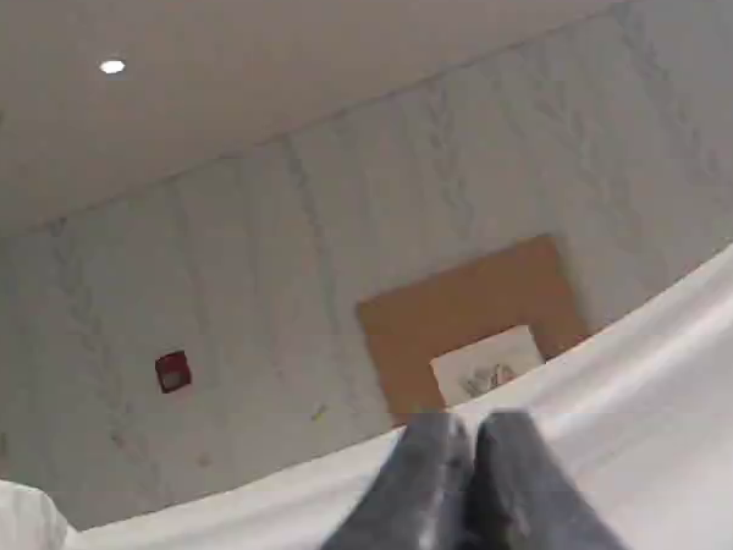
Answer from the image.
closer: the spot at (x=304, y=159) or the spot at (x=598, y=462):
the spot at (x=598, y=462)
true distance the spot at (x=481, y=513) to the spot at (x=598, y=462):
3.5 feet
the spot at (x=304, y=159)–the spot at (x=318, y=191) distance:
0.5 feet
camera-to-spot at (x=589, y=143) distance:
14.4 feet
the spot at (x=623, y=276) observed depth:
13.9 feet
measured distance the spot at (x=589, y=143) to the spot at (x=584, y=62):
1.1 feet
the spot at (x=584, y=62) depth estimate:
14.6 feet
extra camera distance the spot at (x=318, y=191) compared to the spot at (x=481, y=513):
14.8 feet
